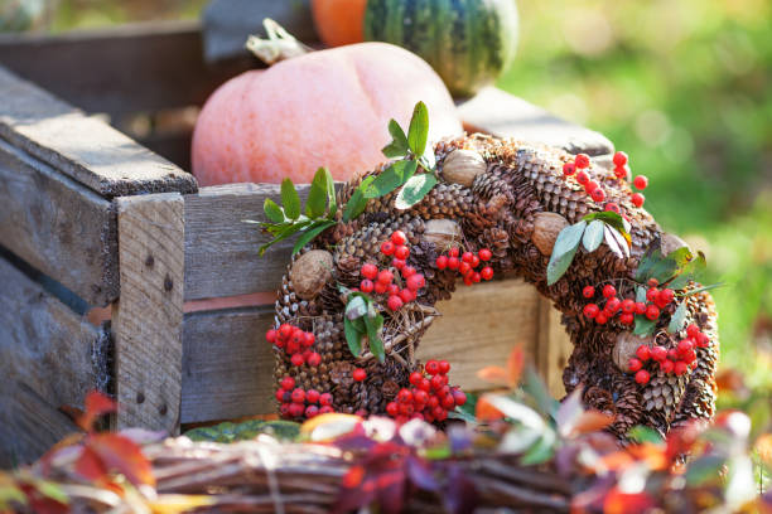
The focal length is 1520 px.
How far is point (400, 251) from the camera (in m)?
1.198
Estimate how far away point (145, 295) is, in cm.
123.3
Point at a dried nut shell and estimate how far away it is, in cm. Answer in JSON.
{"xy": [312, 272], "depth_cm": 121.9}
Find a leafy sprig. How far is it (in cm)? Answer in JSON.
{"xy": [400, 168], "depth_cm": 121.5}
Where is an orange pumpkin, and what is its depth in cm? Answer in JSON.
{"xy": [315, 116], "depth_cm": 134.7}
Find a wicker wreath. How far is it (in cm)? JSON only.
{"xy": [520, 245], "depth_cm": 123.1}
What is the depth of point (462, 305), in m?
1.412
